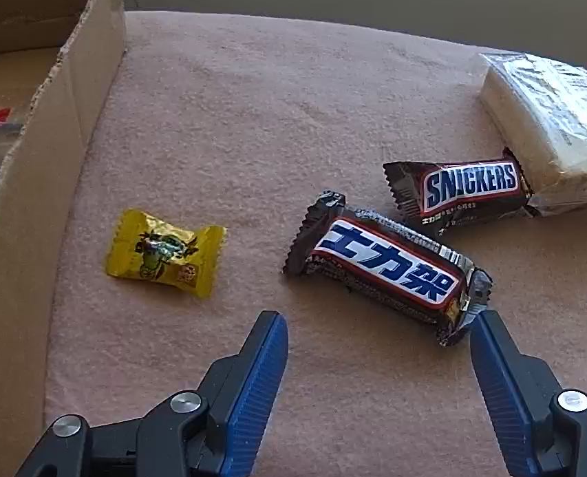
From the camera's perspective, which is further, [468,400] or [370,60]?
[370,60]

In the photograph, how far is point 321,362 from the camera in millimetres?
150

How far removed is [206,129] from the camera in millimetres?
203

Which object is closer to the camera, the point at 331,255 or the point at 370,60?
the point at 331,255

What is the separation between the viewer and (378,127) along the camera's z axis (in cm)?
21.6

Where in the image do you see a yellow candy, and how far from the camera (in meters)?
(164, 253), 0.156 meters

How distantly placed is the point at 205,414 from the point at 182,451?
0.48 inches

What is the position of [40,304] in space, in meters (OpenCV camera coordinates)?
(-0.093, 0.024, 0.133)

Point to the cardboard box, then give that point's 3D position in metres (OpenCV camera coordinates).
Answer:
(44, 140), at (-0.089, -0.032, 0.128)

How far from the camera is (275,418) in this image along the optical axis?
0.137 meters

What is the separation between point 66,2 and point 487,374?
28.4 centimetres

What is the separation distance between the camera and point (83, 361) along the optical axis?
0.139m

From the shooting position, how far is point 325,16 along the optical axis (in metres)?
0.636

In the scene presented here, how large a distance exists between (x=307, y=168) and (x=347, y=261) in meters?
0.061

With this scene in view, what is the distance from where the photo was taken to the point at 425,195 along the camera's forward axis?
177 millimetres

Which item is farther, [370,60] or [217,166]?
[370,60]

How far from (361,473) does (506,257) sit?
0.392 feet

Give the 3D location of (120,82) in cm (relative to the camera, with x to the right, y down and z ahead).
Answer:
(-10.3, -8.5, 21.7)

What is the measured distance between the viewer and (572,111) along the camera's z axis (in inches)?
7.41
